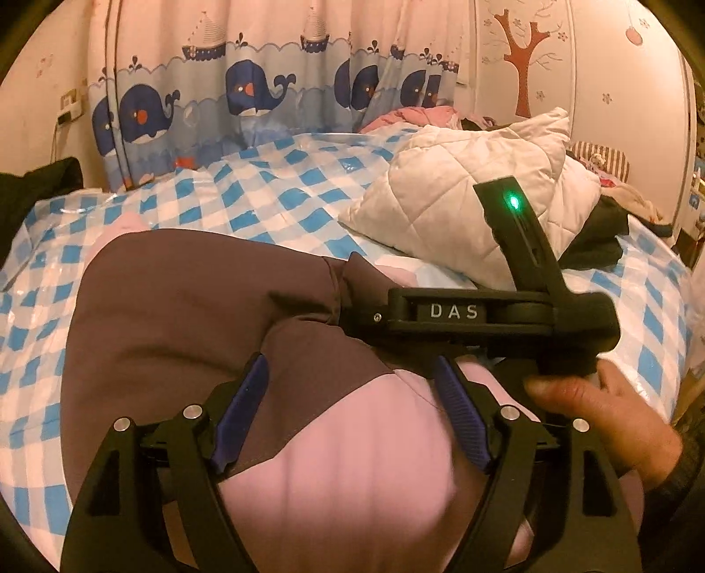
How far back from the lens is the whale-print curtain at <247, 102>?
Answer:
27.9 in
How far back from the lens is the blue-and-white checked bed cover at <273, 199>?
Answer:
20.7 in
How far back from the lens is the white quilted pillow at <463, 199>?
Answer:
11.2 in
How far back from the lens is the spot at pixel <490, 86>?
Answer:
42.3 in
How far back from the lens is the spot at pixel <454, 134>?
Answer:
13.7 in
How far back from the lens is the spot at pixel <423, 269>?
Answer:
12.5 in
